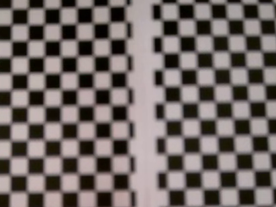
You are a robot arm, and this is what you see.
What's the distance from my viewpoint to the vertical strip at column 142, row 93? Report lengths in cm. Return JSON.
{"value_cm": 8.8}
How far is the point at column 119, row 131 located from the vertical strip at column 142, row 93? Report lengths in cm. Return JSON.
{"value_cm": 1.6}
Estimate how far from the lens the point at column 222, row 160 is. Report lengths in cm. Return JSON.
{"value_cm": 9.0}
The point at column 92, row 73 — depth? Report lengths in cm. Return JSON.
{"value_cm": 8.7}
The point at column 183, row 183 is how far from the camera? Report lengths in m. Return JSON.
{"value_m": 0.088}
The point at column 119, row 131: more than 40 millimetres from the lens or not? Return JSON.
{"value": true}
